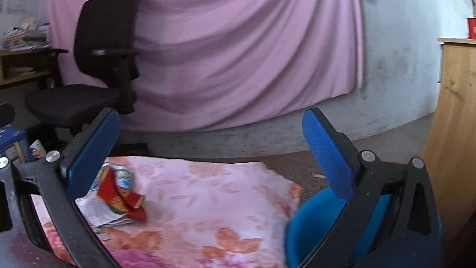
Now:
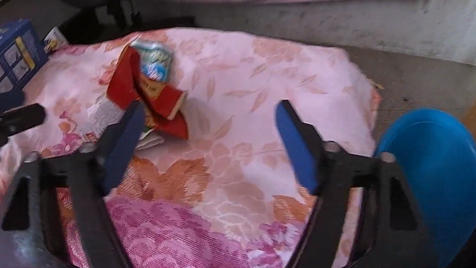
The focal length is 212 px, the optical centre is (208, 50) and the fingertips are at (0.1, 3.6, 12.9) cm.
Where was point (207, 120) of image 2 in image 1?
[159, 212]
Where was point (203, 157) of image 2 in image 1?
[157, 230]
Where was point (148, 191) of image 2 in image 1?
[125, 245]
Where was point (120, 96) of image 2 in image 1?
[106, 194]
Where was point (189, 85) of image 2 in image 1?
[146, 192]
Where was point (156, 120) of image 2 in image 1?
[126, 208]
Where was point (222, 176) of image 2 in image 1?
[170, 238]
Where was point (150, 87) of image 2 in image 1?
[121, 191]
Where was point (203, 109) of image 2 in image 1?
[156, 206]
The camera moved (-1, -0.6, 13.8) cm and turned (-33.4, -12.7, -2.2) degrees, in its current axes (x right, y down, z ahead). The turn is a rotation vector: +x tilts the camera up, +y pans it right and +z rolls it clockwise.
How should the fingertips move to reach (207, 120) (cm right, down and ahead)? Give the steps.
Match in image 1: (159, 212)
Lens distortion: too large to triangulate
Depth ≈ 19.2 cm
Right of the camera ≈ 0.0 cm
Down from the camera ≈ 6.5 cm
From the fingertips = (right, down, depth) - fingertips = (0.0, 6.5, 19.2) - (0.1, 3.6, 12.9) = (-0.1, 2.9, 6.3) cm
Between the fingers? no
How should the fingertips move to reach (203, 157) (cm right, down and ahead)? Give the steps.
Match in image 1: (157, 230)
Lens distortion: too large to triangulate
Depth ≈ 15.4 cm
Right of the camera ≈ -0.4 cm
Down from the camera ≈ 8.5 cm
From the fingertips = (right, down, depth) - fingertips = (-0.4, 8.5, 15.4) - (0.1, 3.6, 12.9) = (-0.5, 4.9, 2.5) cm
Between the fingers? no
